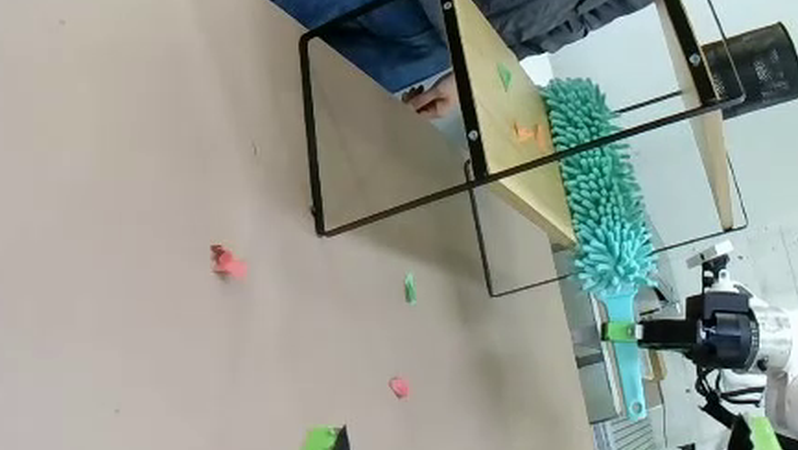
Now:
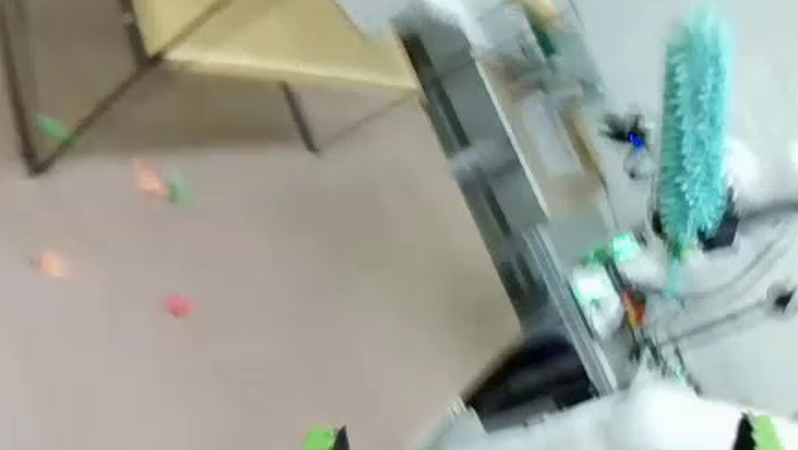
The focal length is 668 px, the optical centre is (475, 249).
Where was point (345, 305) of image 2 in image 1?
[499, 434]
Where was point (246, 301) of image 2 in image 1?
[440, 403]
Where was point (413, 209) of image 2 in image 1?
[546, 371]
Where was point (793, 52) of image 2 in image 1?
out of view
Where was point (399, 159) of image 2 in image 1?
[541, 324]
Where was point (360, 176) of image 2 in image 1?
[517, 328]
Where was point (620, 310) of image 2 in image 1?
out of view
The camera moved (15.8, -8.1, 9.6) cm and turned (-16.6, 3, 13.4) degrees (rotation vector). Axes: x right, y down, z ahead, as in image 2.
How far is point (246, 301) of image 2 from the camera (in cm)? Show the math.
Same point in image 1: (440, 403)
Lens distortion: too large to triangulate
Estimated depth ~ 60.3 cm
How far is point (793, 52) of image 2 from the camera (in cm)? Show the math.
Same point in image 1: out of view, so can't triangulate
Estimated depth ~ 312.0 cm
